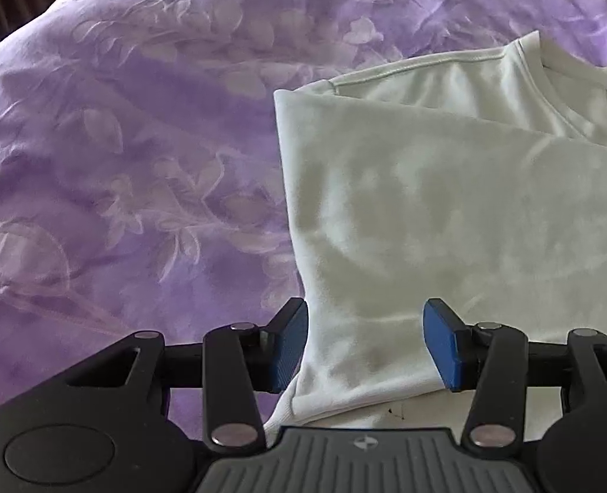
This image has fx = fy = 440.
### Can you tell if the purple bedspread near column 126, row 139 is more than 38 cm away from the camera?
no

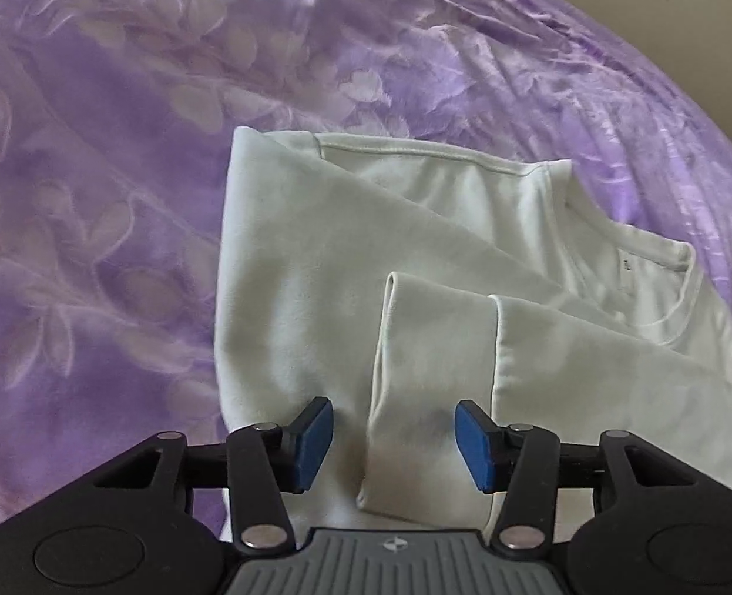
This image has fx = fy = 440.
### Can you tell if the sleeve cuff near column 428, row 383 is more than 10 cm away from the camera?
yes

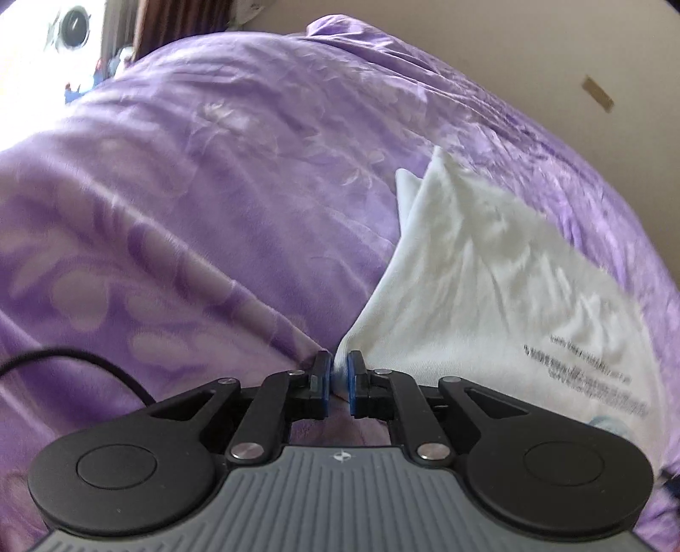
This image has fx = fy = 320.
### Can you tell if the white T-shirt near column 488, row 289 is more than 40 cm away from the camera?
no

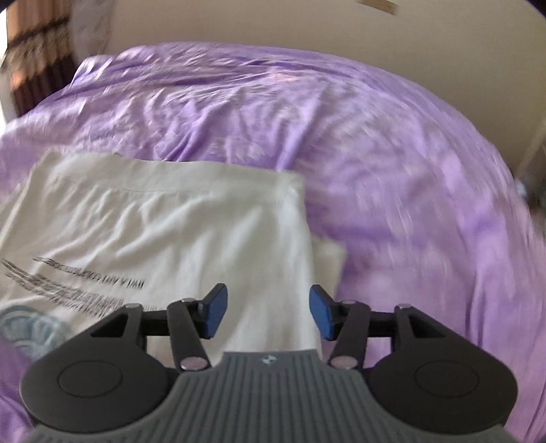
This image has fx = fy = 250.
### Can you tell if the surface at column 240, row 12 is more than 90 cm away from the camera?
yes

